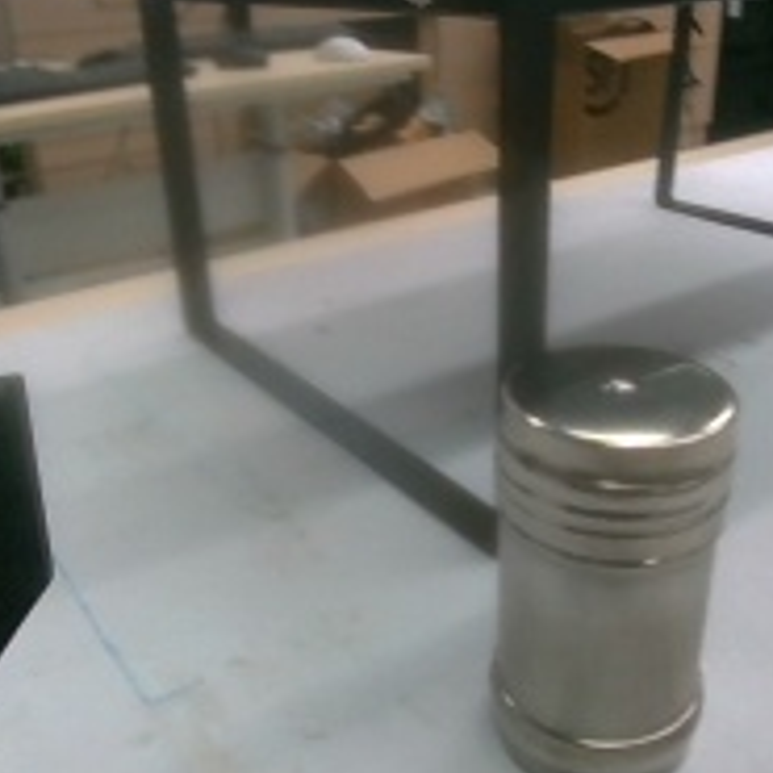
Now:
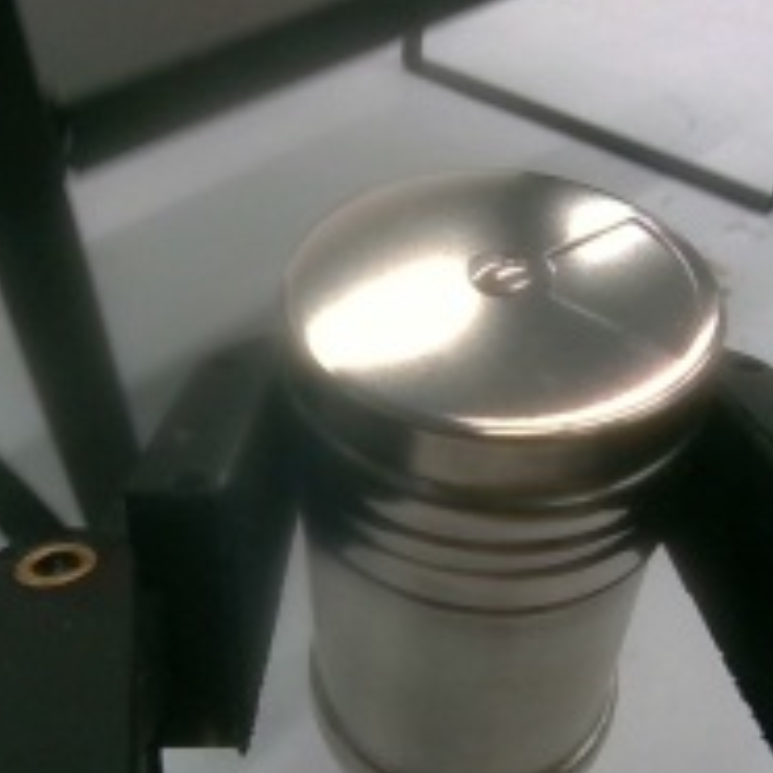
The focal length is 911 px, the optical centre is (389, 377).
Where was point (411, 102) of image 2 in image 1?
[667, 225]
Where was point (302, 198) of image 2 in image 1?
[578, 276]
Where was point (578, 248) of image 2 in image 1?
moved
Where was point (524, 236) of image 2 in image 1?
moved
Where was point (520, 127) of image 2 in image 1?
[770, 240]
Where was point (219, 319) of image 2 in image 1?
hidden
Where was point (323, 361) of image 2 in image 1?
moved
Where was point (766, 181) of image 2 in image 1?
out of view
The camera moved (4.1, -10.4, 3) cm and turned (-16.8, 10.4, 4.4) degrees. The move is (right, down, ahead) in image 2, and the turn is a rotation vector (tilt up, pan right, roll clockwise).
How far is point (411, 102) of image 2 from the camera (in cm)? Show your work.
In image 1: (667, 225)
Lens distortion: small
Without the rotation = (667, 225) rotated by (16.8, -10.4, -4.4) degrees = (488, -78)
Shift in y = -78 − 102 = -180 px
Pixels from centre = -78 − 377 = -455 px
Depth = (focal length × move down − pixels from centre × move ahead) / shift = (911 × (-10.4) − (-455) × 3) / (-180) = (-9474.4 − (-1365)) / (-180) = -8109.4 / (-180) = 45.1 cm
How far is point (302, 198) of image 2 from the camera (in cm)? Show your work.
In image 1: (578, 276)
Lens distortion: small
Without the rotation = (578, 276) rotated by (16.8, -10.4, -4.4) degrees = (398, -16)
Shift in y = -16 − 198 = -214 px
Pixels from centre = -16 − 377 = -393 px
Depth = (focal length × move down − pixels from centre × move ahead) / shift = (911 × (-10.4) − (-393) × 3) / (-214) = (-9474.4 − (-1179)) / (-214) = -8295.4 / (-214) = 38.8 cm
